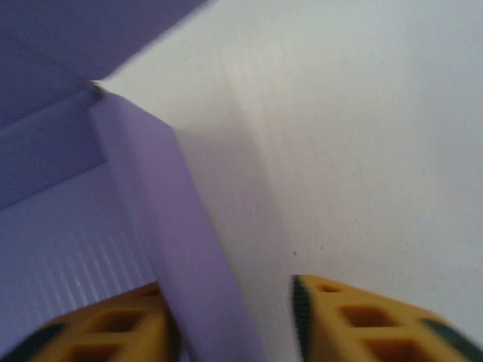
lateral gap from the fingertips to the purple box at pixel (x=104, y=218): 5.0 centimetres left
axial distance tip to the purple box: 1.9 centimetres
